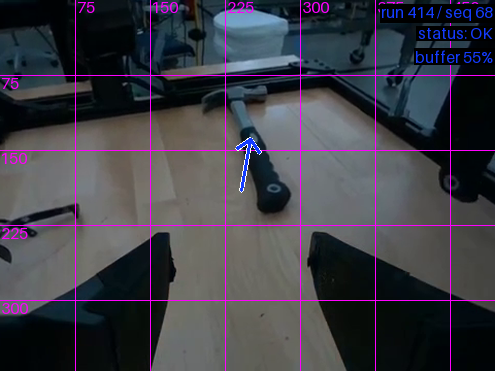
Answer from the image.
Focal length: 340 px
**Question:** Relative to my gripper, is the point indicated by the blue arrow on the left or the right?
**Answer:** right

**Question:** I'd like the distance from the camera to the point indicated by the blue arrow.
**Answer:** about 409 mm

